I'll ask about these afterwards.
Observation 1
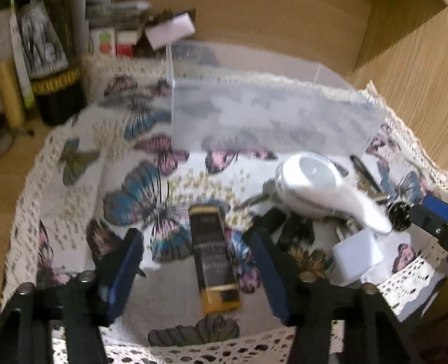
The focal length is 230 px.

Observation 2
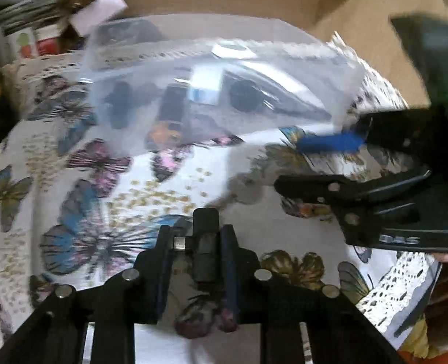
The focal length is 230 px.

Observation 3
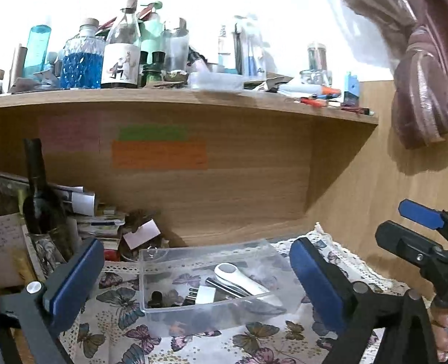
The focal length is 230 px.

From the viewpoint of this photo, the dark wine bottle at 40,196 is 242mm away.
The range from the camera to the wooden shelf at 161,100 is 240mm.
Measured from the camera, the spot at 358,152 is 456mm away.
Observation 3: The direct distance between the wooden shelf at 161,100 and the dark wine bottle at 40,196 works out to 221mm.
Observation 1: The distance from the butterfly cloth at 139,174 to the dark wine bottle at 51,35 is 181mm.
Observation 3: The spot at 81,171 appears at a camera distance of 409mm.
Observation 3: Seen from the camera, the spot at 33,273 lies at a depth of 265mm.
